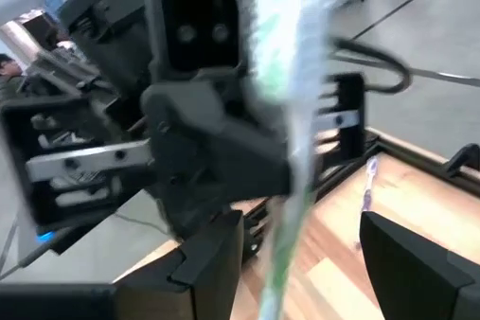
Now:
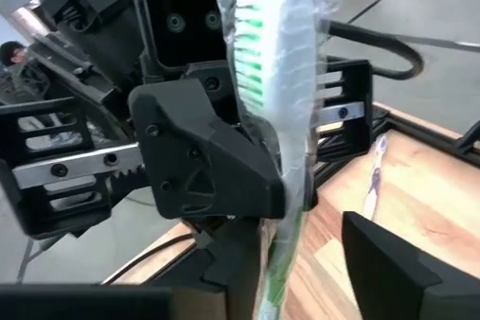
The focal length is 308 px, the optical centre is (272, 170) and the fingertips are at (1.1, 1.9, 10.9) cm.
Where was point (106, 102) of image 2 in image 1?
[109, 112]
